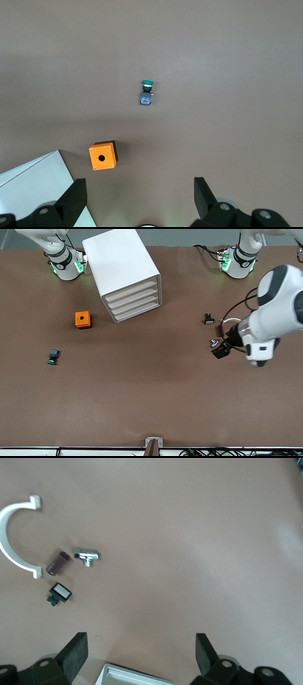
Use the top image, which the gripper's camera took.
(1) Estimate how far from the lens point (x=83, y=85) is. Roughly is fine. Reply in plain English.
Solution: Measured from the camera, point (x=83, y=85) is 62 centimetres away.
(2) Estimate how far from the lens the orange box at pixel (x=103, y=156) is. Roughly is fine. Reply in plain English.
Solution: Measured from the camera, the orange box at pixel (x=103, y=156) is 60 centimetres away.
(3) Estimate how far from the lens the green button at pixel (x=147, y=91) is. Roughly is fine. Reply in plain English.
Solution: Measured from the camera, the green button at pixel (x=147, y=91) is 60 centimetres away.
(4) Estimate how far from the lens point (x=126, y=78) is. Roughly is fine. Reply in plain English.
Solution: Measured from the camera, point (x=126, y=78) is 61 centimetres away.
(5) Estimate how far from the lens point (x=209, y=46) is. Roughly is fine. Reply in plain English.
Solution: Measured from the camera, point (x=209, y=46) is 59 centimetres away.
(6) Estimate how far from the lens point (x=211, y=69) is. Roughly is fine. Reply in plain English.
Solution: Measured from the camera, point (x=211, y=69) is 60 centimetres away.
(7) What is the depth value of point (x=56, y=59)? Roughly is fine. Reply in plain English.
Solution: Point (x=56, y=59) is at a depth of 61 centimetres.
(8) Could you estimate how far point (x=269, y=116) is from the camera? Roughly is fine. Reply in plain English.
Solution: The range from the camera to point (x=269, y=116) is 62 centimetres.
